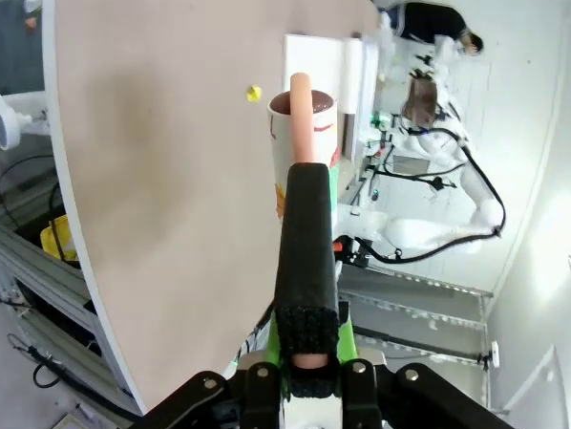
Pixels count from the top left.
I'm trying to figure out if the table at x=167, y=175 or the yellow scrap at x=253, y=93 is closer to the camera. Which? table
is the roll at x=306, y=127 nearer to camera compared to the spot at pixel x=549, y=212 Yes.
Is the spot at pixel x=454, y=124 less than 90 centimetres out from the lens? No.
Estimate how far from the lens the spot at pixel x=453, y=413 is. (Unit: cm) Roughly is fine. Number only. 8
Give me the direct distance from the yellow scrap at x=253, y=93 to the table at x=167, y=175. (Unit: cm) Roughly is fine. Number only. 16
